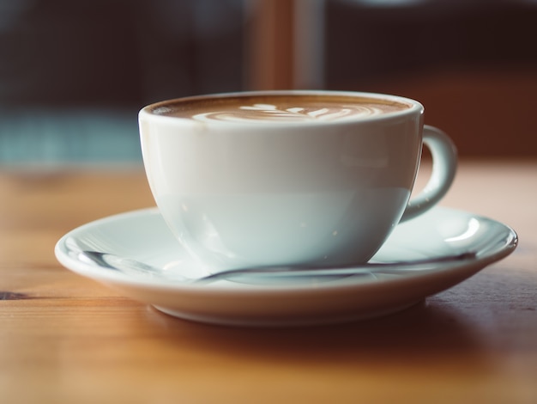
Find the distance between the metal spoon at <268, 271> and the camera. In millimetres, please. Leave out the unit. 367
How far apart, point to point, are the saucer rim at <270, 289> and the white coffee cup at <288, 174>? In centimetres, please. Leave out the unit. 5.0
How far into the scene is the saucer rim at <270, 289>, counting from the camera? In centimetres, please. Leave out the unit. 33.6
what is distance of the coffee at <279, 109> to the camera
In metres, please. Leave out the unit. 0.433
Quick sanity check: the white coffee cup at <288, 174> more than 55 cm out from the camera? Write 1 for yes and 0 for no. 0
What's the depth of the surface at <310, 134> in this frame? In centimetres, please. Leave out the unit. 36.8
